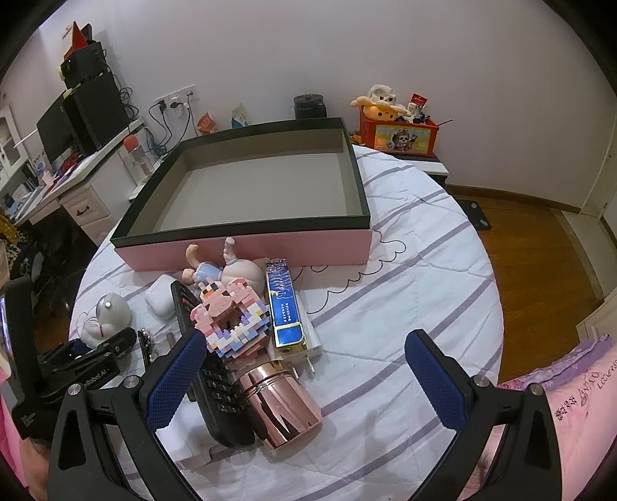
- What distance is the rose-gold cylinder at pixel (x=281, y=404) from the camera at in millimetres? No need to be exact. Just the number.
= 125
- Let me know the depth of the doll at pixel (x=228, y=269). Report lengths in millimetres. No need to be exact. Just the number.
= 194
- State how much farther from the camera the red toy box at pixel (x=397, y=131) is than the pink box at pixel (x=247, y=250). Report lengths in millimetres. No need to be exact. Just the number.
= 607
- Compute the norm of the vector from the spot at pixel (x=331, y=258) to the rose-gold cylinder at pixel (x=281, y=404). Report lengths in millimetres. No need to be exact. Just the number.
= 133
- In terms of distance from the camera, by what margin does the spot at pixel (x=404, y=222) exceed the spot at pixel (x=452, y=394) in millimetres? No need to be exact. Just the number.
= 184
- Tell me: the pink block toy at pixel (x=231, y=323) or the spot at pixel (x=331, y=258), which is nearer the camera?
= pink block toy at pixel (x=231, y=323)
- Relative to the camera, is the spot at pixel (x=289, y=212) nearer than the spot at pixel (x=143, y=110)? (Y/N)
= Y
